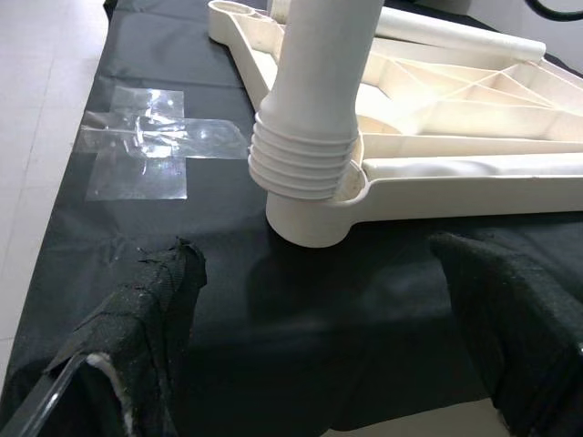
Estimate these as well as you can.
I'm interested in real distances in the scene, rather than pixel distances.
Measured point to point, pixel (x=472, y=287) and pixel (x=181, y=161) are 210 millimeters apart.
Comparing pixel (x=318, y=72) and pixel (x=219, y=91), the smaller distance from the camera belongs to pixel (x=318, y=72).
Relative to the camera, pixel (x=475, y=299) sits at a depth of 82 millimeters.
